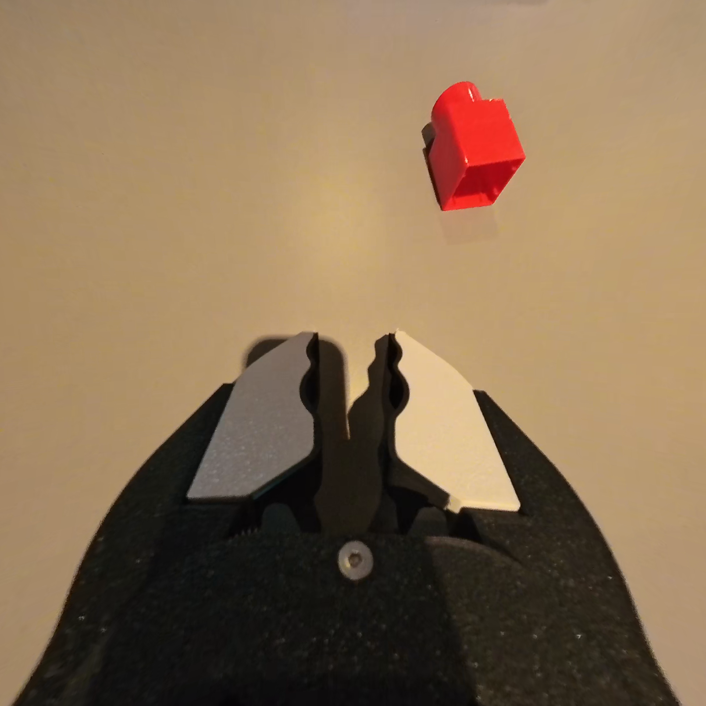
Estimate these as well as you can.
Prompt: Please identify which of the spot at (457, 366) and the spot at (264, 82) is nearest the camera.
A) the spot at (457, 366) B) the spot at (264, 82)
Response: A

Prompt: Which is closest to the camera between the spot at (284, 4) and the spot at (211, 478)?
A) the spot at (211, 478) B) the spot at (284, 4)
Response: A

Prompt: Depth to the spot at (352, 683), please.
A) 2.5 cm B) 3.7 cm C) 1.6 cm D) 5.6 cm
Response: B

Prompt: I need the actual distance from the spot at (115, 458) to the spot at (211, 478), not the on-screen one.
A) 4.6 cm B) 10.3 cm C) 6.9 cm
Response: B

